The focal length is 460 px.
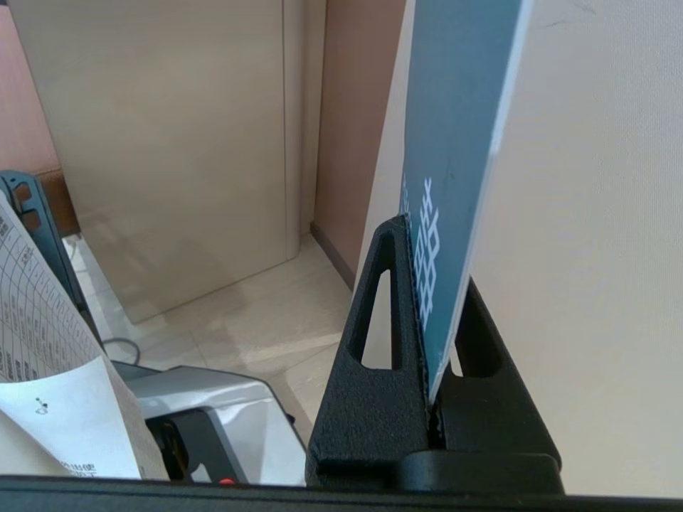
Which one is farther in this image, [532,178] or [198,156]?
[198,156]

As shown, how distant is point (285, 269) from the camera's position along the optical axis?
108.0 cm

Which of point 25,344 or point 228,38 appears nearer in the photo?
point 25,344

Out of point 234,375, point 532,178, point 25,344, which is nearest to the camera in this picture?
point 25,344

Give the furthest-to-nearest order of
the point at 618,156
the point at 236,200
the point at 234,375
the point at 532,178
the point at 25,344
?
the point at 236,200 > the point at 234,375 > the point at 532,178 > the point at 618,156 > the point at 25,344

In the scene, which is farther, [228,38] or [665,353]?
[228,38]

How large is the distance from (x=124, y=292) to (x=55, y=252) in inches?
20.85

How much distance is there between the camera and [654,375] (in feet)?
1.224

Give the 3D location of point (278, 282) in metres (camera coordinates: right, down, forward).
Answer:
(-0.142, 0.061, 1.060)

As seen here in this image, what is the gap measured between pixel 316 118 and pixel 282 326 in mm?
435

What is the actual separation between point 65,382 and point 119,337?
2.996 ft

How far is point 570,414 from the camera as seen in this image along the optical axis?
1.599ft

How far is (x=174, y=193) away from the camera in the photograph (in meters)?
0.827

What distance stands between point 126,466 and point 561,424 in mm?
477

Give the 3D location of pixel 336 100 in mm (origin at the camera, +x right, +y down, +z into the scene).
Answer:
(-9, -281, 833)

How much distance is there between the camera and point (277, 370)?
928mm

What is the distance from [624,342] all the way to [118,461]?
0.390 metres

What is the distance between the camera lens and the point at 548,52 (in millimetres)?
334

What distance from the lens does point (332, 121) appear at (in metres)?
0.881

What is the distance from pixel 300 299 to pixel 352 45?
0.537m

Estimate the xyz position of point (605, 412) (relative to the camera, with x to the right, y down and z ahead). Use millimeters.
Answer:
(263, 155, 441)

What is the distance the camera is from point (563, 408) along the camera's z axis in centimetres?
49.4

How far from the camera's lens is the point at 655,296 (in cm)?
34.2
